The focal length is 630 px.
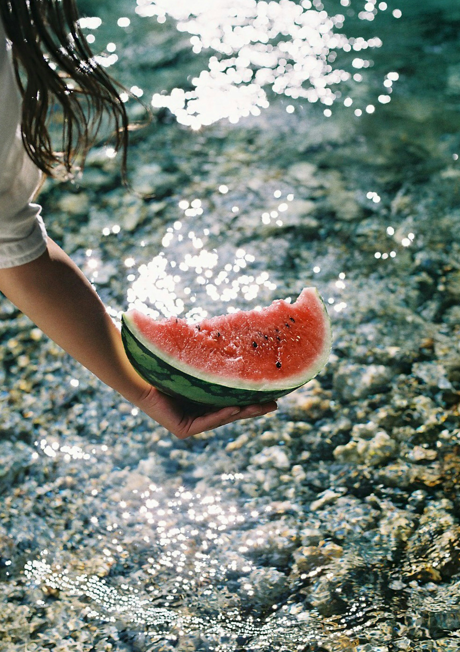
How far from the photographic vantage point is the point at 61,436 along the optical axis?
90.6 inches

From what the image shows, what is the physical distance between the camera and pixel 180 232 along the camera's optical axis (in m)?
3.05

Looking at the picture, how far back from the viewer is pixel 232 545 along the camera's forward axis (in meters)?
2.00

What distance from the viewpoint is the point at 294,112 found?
3755mm

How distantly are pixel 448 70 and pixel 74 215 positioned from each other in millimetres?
2541

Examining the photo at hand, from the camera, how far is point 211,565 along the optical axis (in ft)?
6.38

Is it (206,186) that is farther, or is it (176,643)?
(206,186)

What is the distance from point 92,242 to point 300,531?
1.68 meters

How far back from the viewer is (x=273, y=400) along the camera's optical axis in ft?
5.91

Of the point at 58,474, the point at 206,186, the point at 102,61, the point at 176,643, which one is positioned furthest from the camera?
the point at 102,61

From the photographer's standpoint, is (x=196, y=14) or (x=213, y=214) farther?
(x=196, y=14)

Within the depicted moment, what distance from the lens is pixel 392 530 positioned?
2.01 m

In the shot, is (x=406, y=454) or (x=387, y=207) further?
(x=387, y=207)

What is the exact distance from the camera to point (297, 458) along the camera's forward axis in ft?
7.39

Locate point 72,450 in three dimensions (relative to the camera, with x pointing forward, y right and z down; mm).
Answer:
(2259, -562, 445)

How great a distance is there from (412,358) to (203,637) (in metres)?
1.34

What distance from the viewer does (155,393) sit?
176 cm

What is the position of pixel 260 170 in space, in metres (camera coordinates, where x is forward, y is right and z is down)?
(3.38, 0.16, -0.83)

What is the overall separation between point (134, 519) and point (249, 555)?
1.29 feet

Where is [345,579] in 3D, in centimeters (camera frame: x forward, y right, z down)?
(188, 34, 75)

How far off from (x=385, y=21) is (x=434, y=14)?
0.39 m

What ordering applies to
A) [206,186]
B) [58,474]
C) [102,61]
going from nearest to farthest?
[58,474] → [206,186] → [102,61]

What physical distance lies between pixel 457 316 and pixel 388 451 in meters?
0.76
